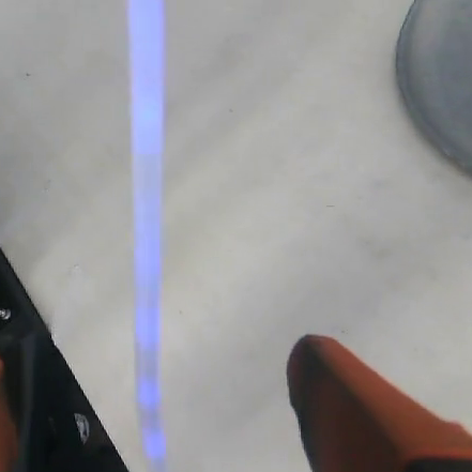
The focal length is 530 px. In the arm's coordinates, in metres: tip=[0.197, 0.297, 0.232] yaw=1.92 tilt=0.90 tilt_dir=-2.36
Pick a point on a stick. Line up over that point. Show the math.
Stick: pixel (148, 214)
Spot straight below the gripper: (346, 444)
Gap right in the picture ≈ -0.143 m
Gap up in the picture ≈ 0.186 m
Picture right, in the arm's axes = (cos(yaw), sin(yaw)) = (cos(1.92), sin(1.92)) = (-0.342, 0.940)
Picture up, in the arm's axes = (-sin(yaw), cos(yaw)) = (-0.940, -0.342)
Move = gap right × picture right + gap up × picture up = -0.143 × (-0.342, 0.940) + 0.186 × (-0.940, -0.342) = (-0.126, -0.198) m
Goal = tip + move = (0.197, 0.297) + (-0.126, -0.198) = (0.071, 0.099) m
Distance to move = √((-0.126)² + (-0.198)²) = 0.235 m
Lined up to begin with (within 0.02 m)? 0.235 ≥ 0.02, so no
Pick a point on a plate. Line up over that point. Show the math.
Plate: pixel (468, 75)
Spot straight below the gripper: (346, 444)
Gap right in the picture ≈ 0.113 m
Gap up in the picture ≈ 0.244 m
Picture right, in the arm's axes = (cos(yaw), sin(yaw)) = (cos(1.92), sin(1.92)) = (-0.342, 0.940)
Picture up, in the arm's axes = (-sin(yaw), cos(yaw)) = (-0.940, -0.342)
Move = gap right × picture right + gap up × picture up = 0.113 × (-0.342, 0.940) + 0.244 × (-0.940, -0.342) = (-0.268, 0.023) m
Goal = tip + move = (0.197, 0.297) + (-0.268, 0.023) = (-0.071, 0.320) m
Distance to move = √((-0.268)² + 0.023²) = 0.269 m
Lined up to begin with (within 0.02 m)? 0.269 ≥ 0.02, so no
